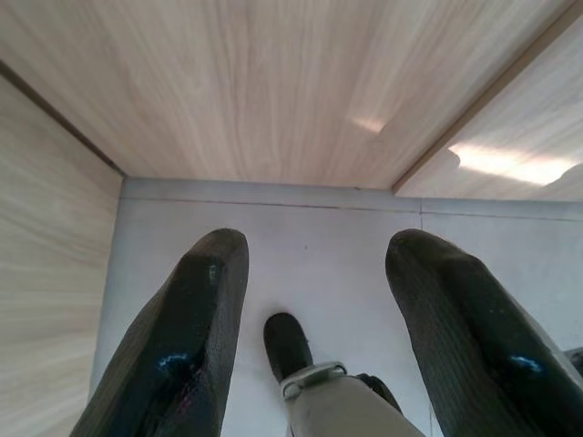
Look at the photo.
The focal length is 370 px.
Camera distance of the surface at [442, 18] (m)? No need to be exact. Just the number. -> 0.27
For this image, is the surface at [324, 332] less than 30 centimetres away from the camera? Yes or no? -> no
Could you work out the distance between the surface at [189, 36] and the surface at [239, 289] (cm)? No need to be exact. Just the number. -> 27
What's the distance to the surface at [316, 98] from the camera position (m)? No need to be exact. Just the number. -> 0.38
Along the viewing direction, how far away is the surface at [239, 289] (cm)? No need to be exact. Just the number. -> 9
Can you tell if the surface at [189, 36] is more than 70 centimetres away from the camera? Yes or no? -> no
